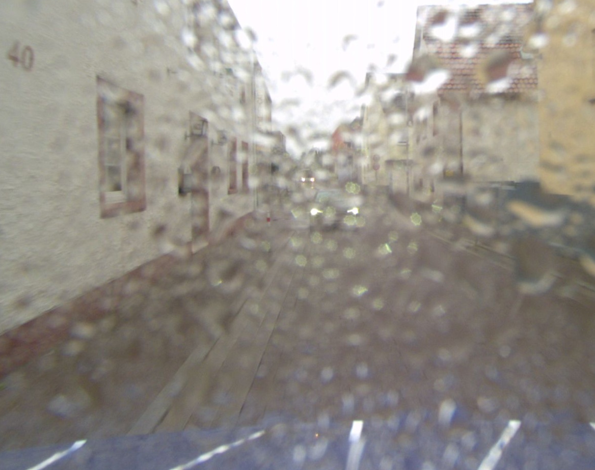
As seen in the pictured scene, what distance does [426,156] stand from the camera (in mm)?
21285

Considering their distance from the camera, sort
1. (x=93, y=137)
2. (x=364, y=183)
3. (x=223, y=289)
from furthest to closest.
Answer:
(x=364, y=183)
(x=223, y=289)
(x=93, y=137)

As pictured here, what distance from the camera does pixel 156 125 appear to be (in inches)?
287

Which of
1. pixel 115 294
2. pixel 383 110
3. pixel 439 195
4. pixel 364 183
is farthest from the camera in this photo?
pixel 364 183

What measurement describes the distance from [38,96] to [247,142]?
11354 mm

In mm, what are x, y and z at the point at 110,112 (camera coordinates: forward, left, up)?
(5963, 2251, 1539)

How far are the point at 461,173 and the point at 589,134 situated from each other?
10.7 metres

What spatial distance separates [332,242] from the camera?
1365 cm

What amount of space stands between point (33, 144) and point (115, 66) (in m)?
1.92

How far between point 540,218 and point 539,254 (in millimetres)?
780

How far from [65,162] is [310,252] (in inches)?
296

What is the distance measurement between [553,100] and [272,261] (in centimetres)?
668

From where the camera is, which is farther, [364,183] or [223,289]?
[364,183]

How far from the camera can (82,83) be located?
516 cm

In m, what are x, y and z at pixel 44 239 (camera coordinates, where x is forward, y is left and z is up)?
(4.63, 2.27, -0.01)

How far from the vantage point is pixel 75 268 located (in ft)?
17.0

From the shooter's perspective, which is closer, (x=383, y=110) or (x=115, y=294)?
(x=115, y=294)

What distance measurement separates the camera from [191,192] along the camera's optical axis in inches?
409

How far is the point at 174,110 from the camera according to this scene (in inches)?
323

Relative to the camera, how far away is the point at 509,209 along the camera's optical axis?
11004 mm

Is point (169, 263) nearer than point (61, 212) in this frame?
No

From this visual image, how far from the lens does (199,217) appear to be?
1044 centimetres

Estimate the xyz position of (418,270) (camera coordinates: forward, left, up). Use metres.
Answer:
(8.81, -2.38, -0.67)
